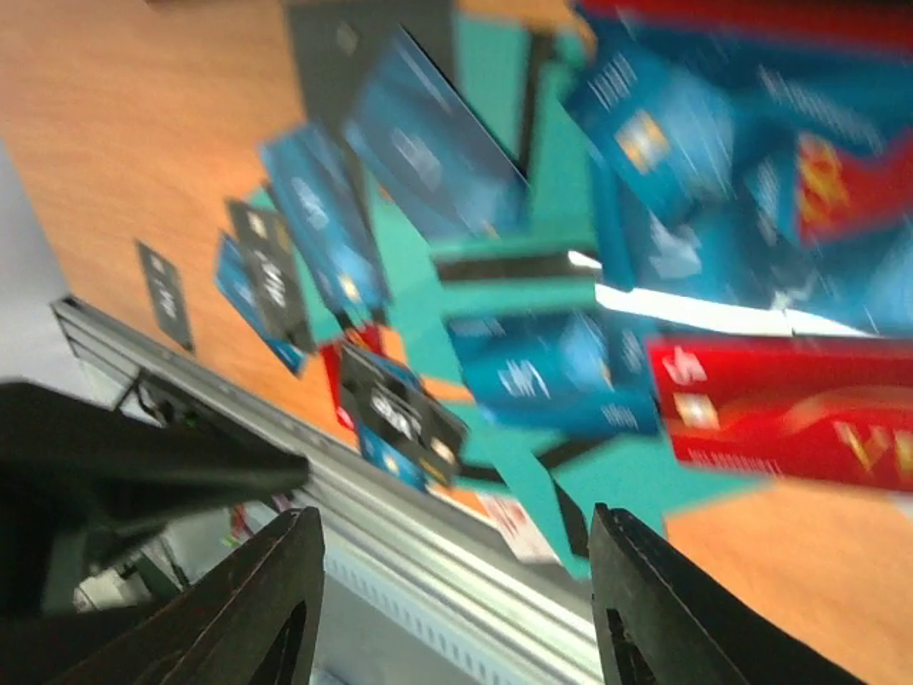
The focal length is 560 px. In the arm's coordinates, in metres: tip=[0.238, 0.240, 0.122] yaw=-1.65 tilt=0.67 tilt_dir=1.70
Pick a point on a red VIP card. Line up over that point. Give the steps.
Red VIP card: pixel (819, 410)
Spot straight below the gripper: (678, 297)
Offset right in the image ≈ 0.044 m
Offset up in the image ≈ -0.022 m
Image right, in the arm's axes = (cos(yaw), sin(yaw)) = (cos(-1.65), sin(-1.65)) = (-0.079, -0.997)
Image up, in the arm's axes = (-sin(yaw), cos(yaw)) = (0.997, -0.079)
Move = offset right × image right + offset up × image up = 0.044 × (-0.079, -0.997) + (-0.022) × (0.997, -0.079) = (-0.025, -0.042) m
New position = tip + move = (0.238, 0.240) + (-0.025, -0.042) = (0.213, 0.198) m
Distance to move = √((-0.025)² + (-0.042)²) = 0.049 m
Lined up already (within 0.02 m)? 0.049 ≥ 0.02, so no
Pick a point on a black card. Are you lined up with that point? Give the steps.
Black card: pixel (163, 278)
Spot straight below the gripper: (678, 297)
Offset right in the image ≈ -0.362 m
Offset up in the image ≈ -0.108 m (measured in the arm's xy plane; from this camera angle, the point appears above the landing spot)
Image right, in the arm's axes = (cos(yaw), sin(yaw)) = (cos(-1.65), sin(-1.65)) = (-0.079, -0.997)
Image up, in the arm's axes = (-sin(yaw), cos(yaw)) = (0.997, -0.079)
Move = offset right × image right + offset up × image up = -0.362 × (-0.079, -0.997) + (-0.108) × (0.997, -0.079) = (-0.079, 0.369) m
New position = tip + move = (0.238, 0.240) + (-0.079, 0.369) = (0.159, 0.609) m
Distance to move = √((-0.079)² + 0.369²) = 0.377 m
Lined up (within 0.02 m)? 0.377 ≥ 0.02, so no
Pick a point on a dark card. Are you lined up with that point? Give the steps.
Dark card: pixel (381, 393)
Spot straight below the gripper: (678, 297)
Offset right in the image ≈ -0.138 m
Offset up in the image ≈ -0.106 m
Image right, in the arm's axes = (cos(yaw), sin(yaw)) = (cos(-1.65), sin(-1.65)) = (-0.079, -0.997)
Image up, in the arm's axes = (-sin(yaw), cos(yaw)) = (0.997, -0.079)
Move = offset right × image right + offset up × image up = -0.138 × (-0.079, -0.997) + (-0.106) × (0.997, -0.079) = (-0.095, 0.146) m
New position = tip + move = (0.238, 0.240) + (-0.095, 0.146) = (0.143, 0.386) m
Distance to move = √((-0.095)² + 0.146²) = 0.174 m
Lined up (within 0.02 m)? 0.174 ≥ 0.02, so no
